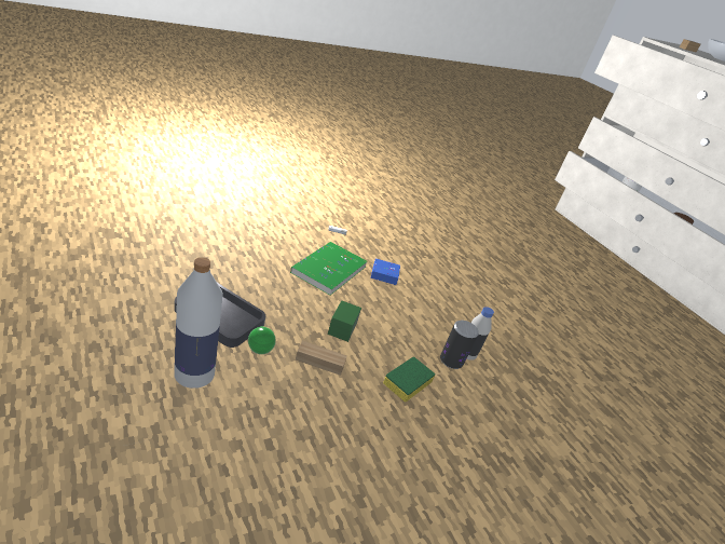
Q: Determine whether the bottle at pixel (197,326) is located at a distance greater than 200cm from the camera. True or false?
A: False
Q: Need depth of the box at pixel (344,321) from the camera. (Unit: centimeters) Leave out the unit.
A: 133
Q: Straight-line distance, the can at pixel (459,344) to the ball at pixel (261,340)? (Unit: centimeters) Leave out the unit.
A: 50
Q: How much farther off is the surface at (624,316) than the can at pixel (459,344)? (Unit: centimeters) Leave out the unit.
A: 47
Q: Q: distance between the bottle at pixel (197,326) and the surface at (535,287)? (Unit: centimeters) Leave out the unit.
A: 123
